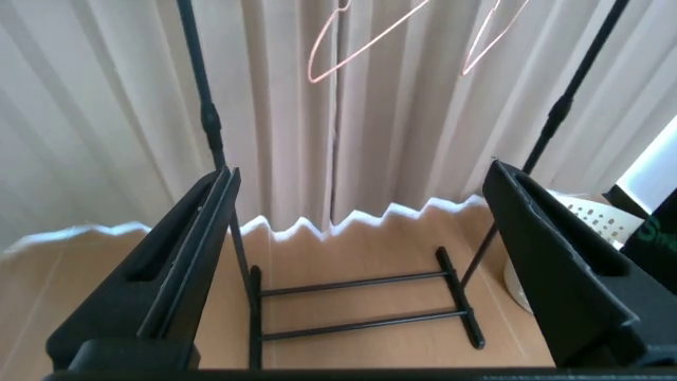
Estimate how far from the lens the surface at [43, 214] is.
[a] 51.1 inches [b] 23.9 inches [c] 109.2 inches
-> [a] 51.1 inches
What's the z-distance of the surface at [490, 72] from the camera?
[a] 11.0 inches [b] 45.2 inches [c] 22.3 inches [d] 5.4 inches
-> [b] 45.2 inches
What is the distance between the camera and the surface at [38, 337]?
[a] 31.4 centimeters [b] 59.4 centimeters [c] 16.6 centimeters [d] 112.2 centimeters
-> [d] 112.2 centimeters
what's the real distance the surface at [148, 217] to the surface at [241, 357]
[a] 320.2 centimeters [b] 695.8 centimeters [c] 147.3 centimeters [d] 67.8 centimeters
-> [d] 67.8 centimeters
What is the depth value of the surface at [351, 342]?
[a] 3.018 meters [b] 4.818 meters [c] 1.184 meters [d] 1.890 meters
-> [c] 1.184 meters
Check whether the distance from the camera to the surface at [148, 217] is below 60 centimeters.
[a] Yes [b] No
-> [b] No
